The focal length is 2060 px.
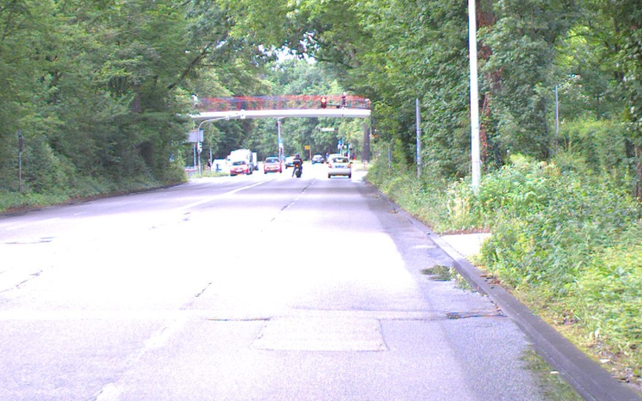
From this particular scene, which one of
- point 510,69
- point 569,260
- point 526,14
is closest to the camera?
point 569,260

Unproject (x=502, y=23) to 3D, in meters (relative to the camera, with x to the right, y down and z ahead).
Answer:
(3.77, -3.66, 42.70)

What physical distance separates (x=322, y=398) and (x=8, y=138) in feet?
190

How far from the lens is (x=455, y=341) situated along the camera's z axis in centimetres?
1618

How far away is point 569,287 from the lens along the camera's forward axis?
61.8 feet

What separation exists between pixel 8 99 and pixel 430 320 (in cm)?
5073

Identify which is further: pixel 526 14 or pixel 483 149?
pixel 483 149

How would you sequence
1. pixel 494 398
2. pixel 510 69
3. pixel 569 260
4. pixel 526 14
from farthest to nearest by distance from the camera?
pixel 510 69 → pixel 526 14 → pixel 569 260 → pixel 494 398

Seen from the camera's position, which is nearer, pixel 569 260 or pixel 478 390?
pixel 478 390

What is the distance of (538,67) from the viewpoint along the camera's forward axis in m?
37.6

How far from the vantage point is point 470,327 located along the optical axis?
17.8 m

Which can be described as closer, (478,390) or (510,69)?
(478,390)

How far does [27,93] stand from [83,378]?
190ft

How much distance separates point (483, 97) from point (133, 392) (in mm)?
33847

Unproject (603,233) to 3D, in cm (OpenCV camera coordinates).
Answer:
(251, 30, 1825)

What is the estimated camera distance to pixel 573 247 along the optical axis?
730 inches

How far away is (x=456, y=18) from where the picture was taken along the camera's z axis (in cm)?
4690

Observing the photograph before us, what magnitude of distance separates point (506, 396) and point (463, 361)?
2331 millimetres

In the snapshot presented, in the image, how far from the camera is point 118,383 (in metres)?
13.1

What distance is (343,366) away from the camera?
47.3ft

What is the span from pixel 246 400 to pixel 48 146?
6680cm

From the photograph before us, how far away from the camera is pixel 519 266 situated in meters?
21.2

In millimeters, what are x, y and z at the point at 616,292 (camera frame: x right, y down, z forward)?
(2053, 638, 14254)
